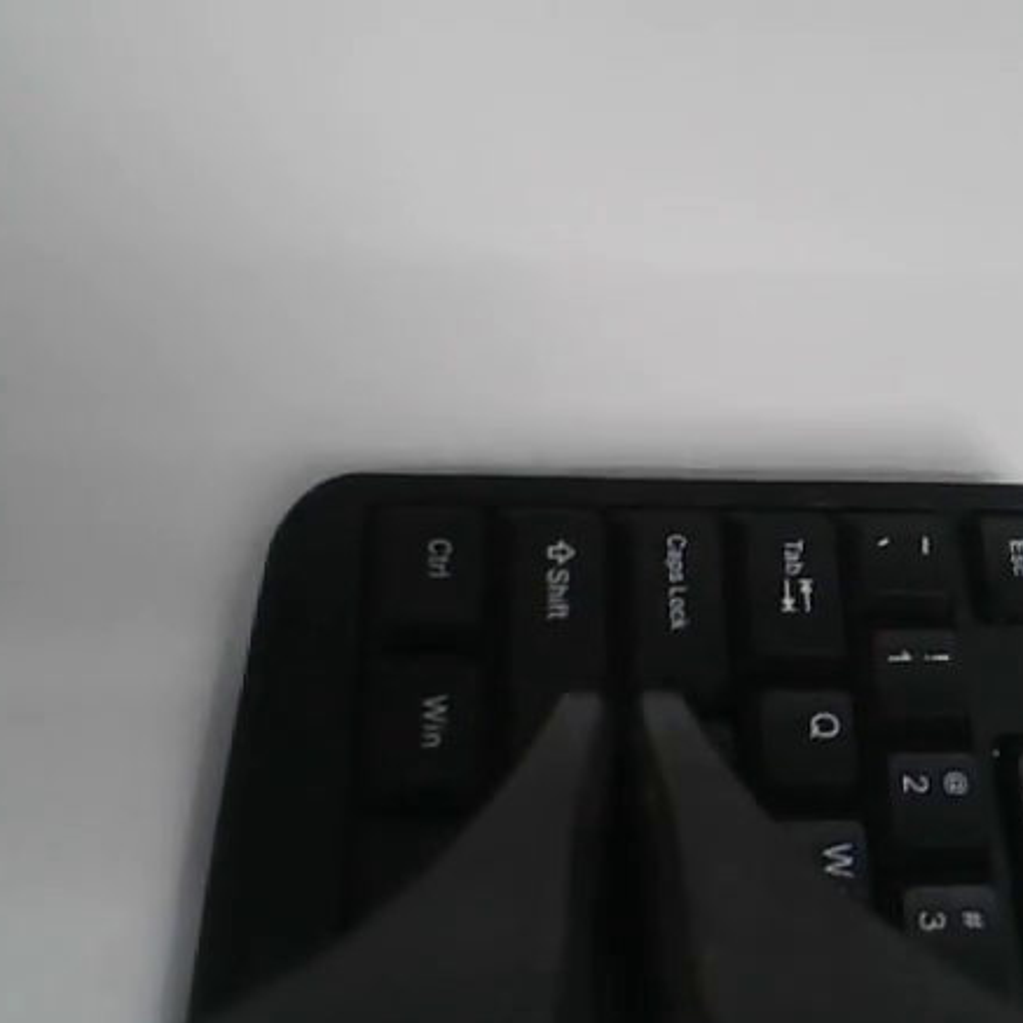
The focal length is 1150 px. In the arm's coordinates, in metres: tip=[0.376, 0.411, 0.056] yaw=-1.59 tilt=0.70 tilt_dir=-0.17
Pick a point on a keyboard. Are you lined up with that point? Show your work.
Keyboard: pixel (900, 656)
Going straight down, the gripper lands at: (549, 863)
Gap right in the image ≈ 0.051 m
Gap up in the image ≈ 0.031 m
Image right, in the arm's axes = (cos(yaw), sin(yaw)) = (cos(-1.59), sin(-1.59)) = (-0.019, -1.000)
Image up, in the arm's axes = (-sin(yaw), cos(yaw)) = (1.000, -0.019)
Move = gap right * image right + gap up * image up = 0.051 * (-0.019, -1.000) + 0.031 * (1.000, -0.019) = (0.030, -0.052) m
Goal = tip + move = (0.376, 0.411) + (0.030, -0.052) = (0.406, 0.359) m
Length of the move = sqrt(0.030^2 + (-0.052)^2) = 0.060 m
Lined up (within 0.02 m)? 0.060 >= 0.02, so no
